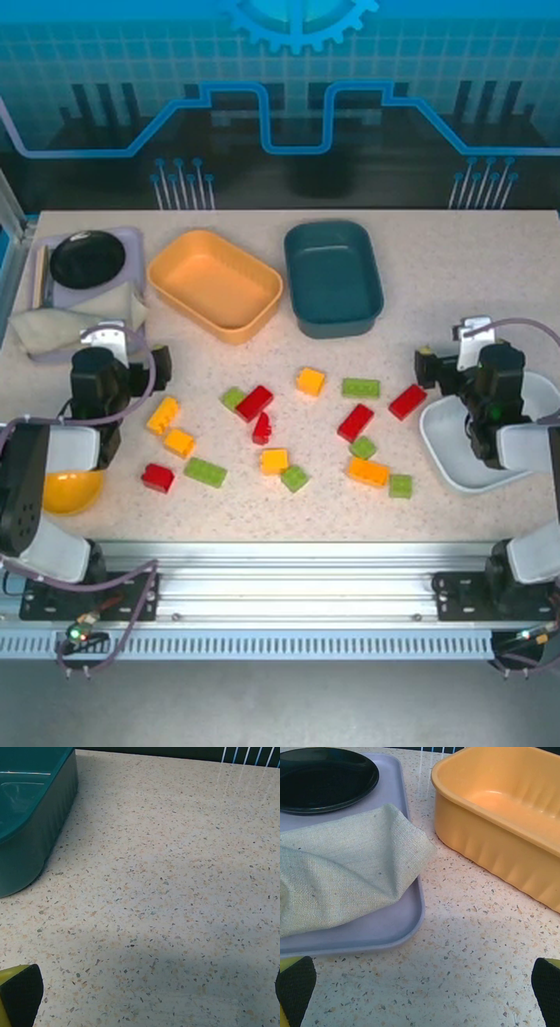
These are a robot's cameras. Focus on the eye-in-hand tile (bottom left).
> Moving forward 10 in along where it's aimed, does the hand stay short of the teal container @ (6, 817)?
no
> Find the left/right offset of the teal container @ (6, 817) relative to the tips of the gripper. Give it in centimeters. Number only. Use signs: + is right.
-17.4
